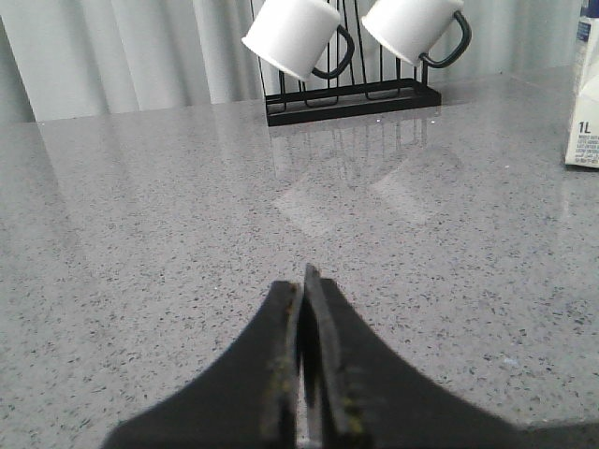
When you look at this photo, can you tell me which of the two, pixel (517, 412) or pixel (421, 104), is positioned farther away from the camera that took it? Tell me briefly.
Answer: Probably pixel (421, 104).
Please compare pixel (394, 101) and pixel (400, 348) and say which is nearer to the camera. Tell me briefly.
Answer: Pixel (400, 348) sits closer.
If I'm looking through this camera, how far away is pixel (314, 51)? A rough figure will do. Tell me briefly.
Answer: The depth is 530 millimetres.
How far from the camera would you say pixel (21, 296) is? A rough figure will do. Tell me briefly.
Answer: It's about 284 millimetres away.
